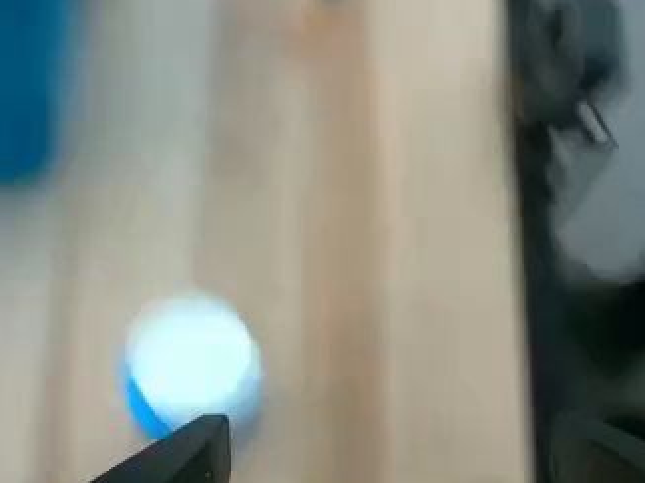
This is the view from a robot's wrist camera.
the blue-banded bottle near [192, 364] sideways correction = left by 4.2 centimetres
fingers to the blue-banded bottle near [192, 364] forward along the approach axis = 3.4 centimetres
